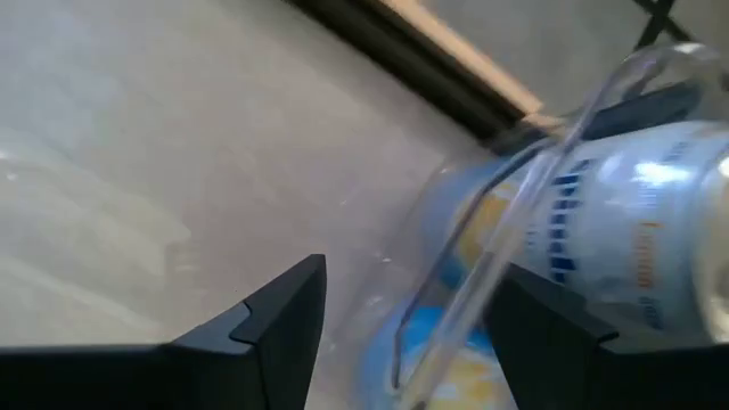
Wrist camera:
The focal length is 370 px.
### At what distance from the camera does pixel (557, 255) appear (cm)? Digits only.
9.5

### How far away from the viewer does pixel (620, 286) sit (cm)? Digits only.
8.3

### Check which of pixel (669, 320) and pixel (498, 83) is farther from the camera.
pixel (498, 83)

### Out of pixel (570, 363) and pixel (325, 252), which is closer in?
pixel (570, 363)

